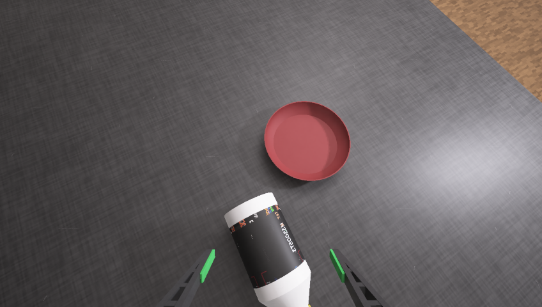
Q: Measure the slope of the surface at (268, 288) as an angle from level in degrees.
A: 33°.
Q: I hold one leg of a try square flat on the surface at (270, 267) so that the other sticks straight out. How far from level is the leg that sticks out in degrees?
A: 78°.
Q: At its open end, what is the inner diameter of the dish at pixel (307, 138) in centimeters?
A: 12.0 cm.
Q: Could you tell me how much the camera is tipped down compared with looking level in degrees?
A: 69°.
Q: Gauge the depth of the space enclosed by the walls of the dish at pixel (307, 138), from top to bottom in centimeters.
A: 1.6 cm.
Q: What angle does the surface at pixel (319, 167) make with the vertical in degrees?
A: 89°.
